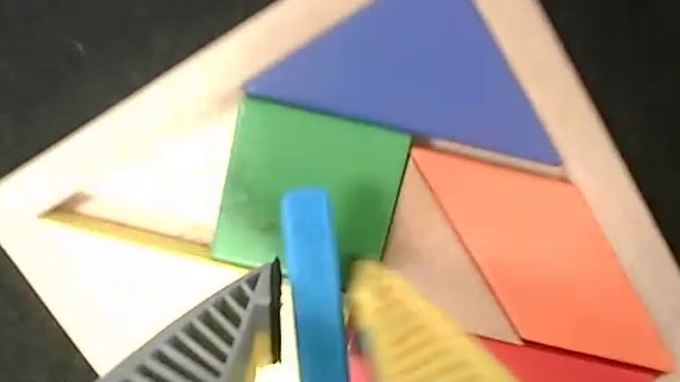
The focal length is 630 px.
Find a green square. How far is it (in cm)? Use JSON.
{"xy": [301, 147], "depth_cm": 13.0}
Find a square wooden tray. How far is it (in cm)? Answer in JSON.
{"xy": [540, 69], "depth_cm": 12.8}
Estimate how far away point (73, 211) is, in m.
0.142
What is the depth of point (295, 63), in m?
0.130
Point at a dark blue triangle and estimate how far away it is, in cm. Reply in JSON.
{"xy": [420, 69], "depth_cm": 12.8}
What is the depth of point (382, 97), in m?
0.129
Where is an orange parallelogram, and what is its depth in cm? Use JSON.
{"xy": [537, 263], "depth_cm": 13.5}
